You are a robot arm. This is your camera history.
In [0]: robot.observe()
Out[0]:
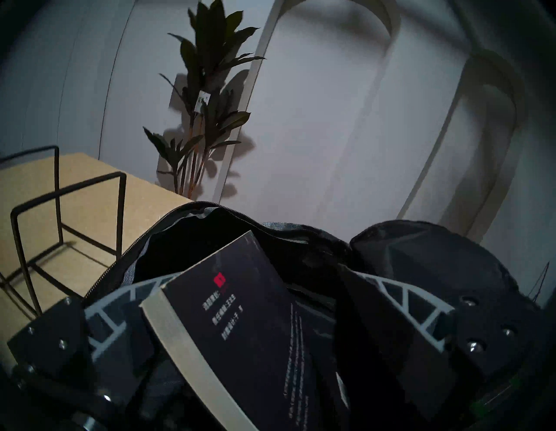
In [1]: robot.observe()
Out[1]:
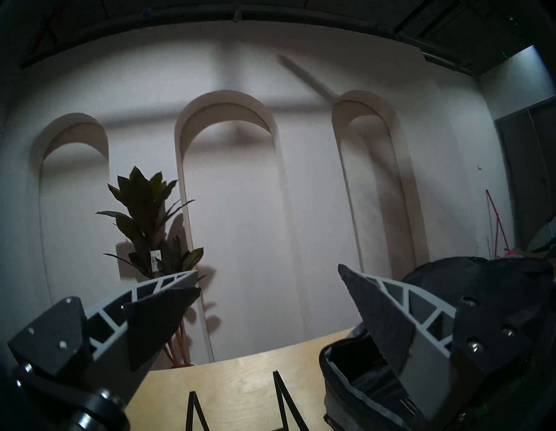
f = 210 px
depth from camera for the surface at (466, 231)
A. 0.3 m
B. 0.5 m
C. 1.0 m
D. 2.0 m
D

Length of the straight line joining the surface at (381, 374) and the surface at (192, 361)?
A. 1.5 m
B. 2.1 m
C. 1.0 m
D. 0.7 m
A

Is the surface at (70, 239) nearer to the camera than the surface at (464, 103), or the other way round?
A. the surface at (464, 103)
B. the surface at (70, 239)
B

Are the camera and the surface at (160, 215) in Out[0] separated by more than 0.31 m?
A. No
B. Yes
B

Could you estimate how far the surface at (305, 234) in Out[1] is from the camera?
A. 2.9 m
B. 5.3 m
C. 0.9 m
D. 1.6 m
D

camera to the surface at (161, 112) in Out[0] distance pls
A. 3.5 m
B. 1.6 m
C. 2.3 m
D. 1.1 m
B

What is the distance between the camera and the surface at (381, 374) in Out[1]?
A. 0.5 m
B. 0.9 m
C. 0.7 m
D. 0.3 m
D

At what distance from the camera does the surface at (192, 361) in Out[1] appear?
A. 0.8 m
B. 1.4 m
B

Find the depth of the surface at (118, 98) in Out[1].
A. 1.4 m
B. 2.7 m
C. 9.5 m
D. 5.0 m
A

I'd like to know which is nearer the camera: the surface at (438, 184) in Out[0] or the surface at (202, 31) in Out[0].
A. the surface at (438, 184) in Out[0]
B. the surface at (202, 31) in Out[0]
B

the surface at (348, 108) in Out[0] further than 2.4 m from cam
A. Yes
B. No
B

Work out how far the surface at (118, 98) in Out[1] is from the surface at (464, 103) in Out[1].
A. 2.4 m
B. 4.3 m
B

